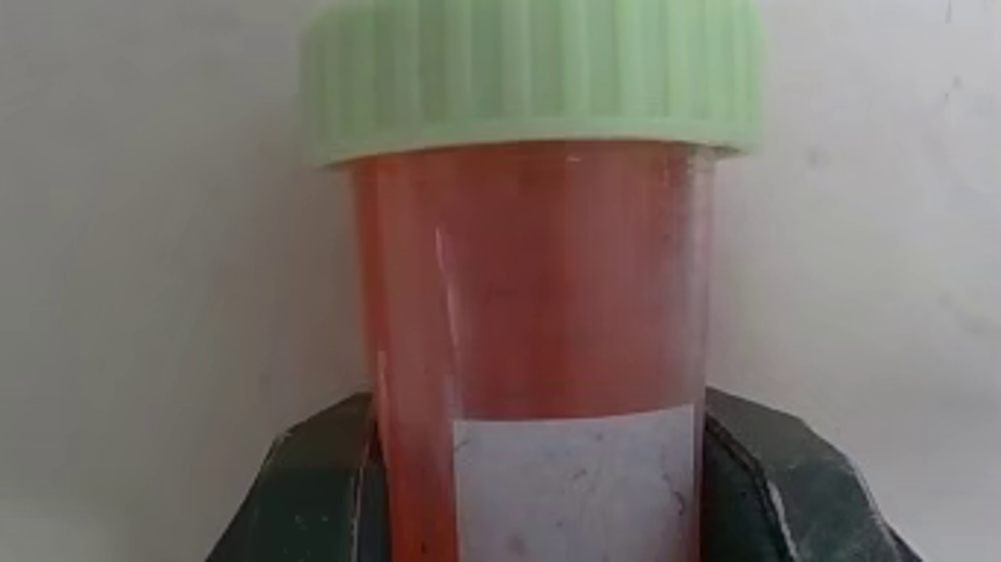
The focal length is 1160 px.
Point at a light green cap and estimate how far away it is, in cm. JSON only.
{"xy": [551, 48], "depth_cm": 7.3}
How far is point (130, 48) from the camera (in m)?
0.096
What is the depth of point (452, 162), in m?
0.078
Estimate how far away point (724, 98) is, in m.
0.078
